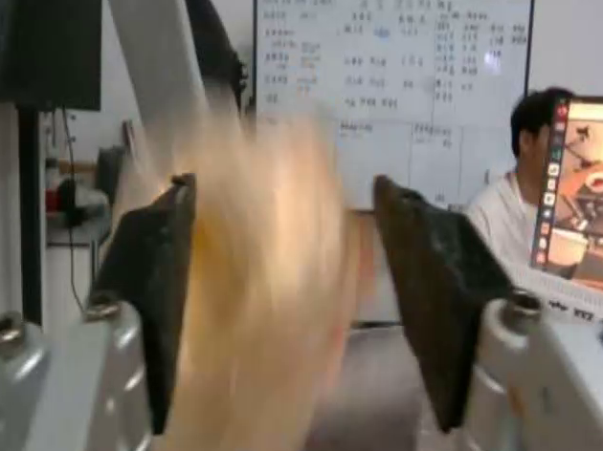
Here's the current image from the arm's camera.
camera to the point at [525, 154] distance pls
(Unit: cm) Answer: Depth: 181.1 cm.
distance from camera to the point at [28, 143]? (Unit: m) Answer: About 1.179 m.
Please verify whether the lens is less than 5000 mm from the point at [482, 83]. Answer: yes
